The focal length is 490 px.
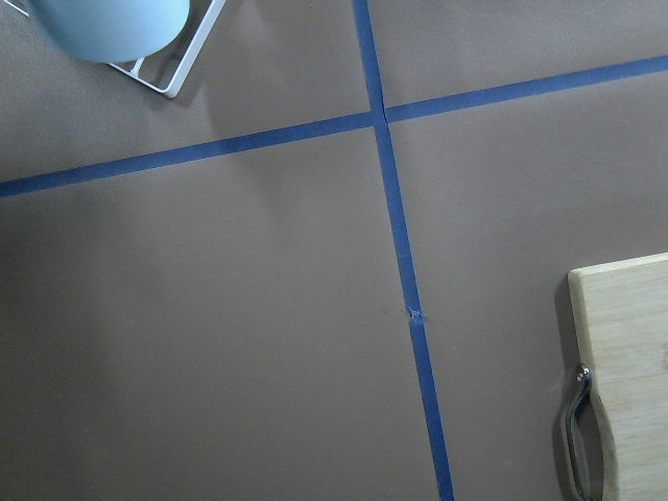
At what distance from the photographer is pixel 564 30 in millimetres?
310

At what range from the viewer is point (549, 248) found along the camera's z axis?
31.6 centimetres

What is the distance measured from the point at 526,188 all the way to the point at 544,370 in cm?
12.0

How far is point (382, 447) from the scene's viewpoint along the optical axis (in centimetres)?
32.5

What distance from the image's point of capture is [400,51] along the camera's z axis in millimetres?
313

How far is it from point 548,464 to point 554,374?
0.06 meters

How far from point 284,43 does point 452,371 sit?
24.1cm

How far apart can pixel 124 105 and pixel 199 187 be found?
7.2cm

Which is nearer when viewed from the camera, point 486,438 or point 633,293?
point 633,293

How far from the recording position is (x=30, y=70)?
0.32 metres

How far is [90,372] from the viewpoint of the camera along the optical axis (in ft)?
1.07

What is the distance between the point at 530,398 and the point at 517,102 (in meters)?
0.19

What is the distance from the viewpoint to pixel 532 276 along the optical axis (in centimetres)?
31.7

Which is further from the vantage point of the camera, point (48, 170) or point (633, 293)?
point (48, 170)

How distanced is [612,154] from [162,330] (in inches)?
12.45

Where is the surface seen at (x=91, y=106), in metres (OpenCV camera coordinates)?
(-0.160, -0.096, 0.319)

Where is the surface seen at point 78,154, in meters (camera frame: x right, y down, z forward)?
(-0.169, -0.065, 0.321)

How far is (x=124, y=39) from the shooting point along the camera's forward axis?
218 millimetres

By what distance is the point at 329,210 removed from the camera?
31.9cm

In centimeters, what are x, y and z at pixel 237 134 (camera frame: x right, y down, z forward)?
(-6.3, -7.8, 31.8)
